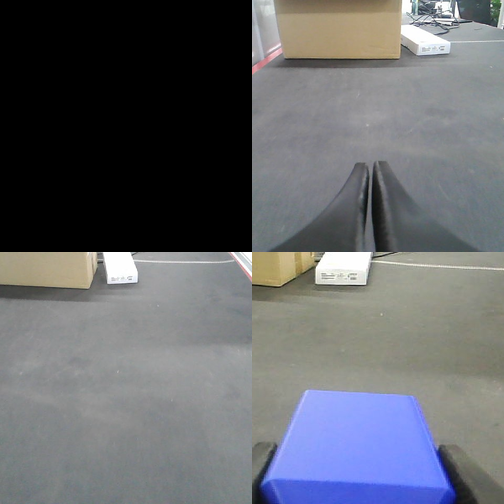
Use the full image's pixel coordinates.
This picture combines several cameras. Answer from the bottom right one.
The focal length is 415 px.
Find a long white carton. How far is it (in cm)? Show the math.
Position in the image: (345, 256)
Opposite edges: (321, 257), (371, 257)
Apparent size = 371 − 321 = 50 px
Actual size ≈ 14.7 cm
Depth = focal length × actual size ÷ apparent size = 415 × 14.7 ÷ 50 = 122.0 cm
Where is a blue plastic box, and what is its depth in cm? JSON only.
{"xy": [358, 493], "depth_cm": 9.4}
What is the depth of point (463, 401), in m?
0.608
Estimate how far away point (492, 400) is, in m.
0.611
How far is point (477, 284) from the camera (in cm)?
114.9
